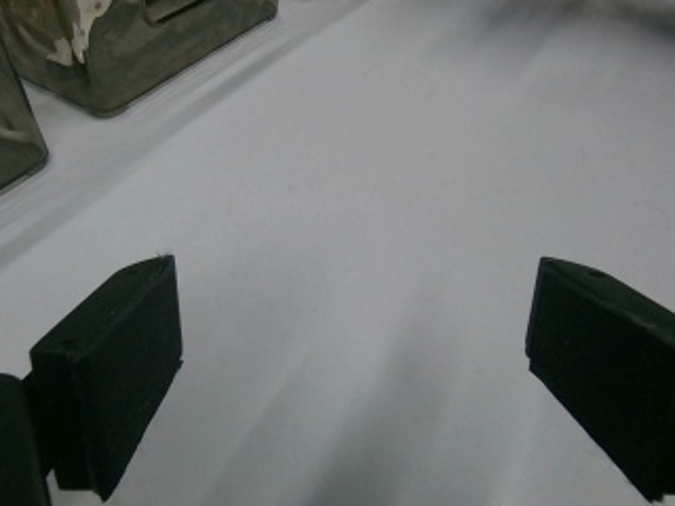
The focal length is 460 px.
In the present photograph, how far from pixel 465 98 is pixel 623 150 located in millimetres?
85

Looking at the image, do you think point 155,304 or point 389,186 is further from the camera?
point 389,186

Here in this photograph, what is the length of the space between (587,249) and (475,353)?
0.254 ft

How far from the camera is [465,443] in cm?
13.5

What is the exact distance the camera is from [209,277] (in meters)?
0.160

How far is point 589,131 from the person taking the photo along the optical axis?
0.827ft

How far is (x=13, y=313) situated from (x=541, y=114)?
26.3cm

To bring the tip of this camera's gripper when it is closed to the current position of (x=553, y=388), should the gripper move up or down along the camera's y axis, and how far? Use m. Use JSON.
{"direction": "down", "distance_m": 0.020}

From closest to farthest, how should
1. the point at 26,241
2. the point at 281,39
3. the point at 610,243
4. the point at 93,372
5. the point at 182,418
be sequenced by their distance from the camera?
1. the point at 93,372
2. the point at 182,418
3. the point at 26,241
4. the point at 610,243
5. the point at 281,39

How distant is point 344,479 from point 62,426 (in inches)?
3.26

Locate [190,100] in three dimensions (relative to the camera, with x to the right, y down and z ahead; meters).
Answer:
(-0.074, -0.077, 0.225)

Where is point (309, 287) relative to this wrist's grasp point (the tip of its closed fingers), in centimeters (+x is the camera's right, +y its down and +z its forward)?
(-1.5, 0.6, 5.0)

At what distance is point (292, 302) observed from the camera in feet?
0.518

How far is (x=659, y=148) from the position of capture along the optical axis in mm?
249

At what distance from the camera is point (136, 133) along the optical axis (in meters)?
0.204

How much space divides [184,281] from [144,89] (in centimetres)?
11.6

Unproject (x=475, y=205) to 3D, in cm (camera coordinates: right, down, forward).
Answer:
(6.0, -2.1, 20.2)

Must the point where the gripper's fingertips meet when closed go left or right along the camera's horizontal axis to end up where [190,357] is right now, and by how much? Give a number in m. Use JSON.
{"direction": "left", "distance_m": 0.050}

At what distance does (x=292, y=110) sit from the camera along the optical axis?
23.0 cm

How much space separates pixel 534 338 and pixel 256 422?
0.259ft

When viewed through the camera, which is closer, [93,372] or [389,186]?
[93,372]

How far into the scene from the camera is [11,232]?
6.32 inches

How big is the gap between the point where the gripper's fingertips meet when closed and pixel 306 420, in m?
0.049

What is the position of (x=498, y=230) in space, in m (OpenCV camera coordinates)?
(0.067, -0.009, 0.194)

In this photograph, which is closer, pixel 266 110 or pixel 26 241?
pixel 26 241

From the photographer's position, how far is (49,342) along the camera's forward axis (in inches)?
2.44

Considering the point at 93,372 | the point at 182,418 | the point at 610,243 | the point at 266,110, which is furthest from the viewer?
the point at 266,110
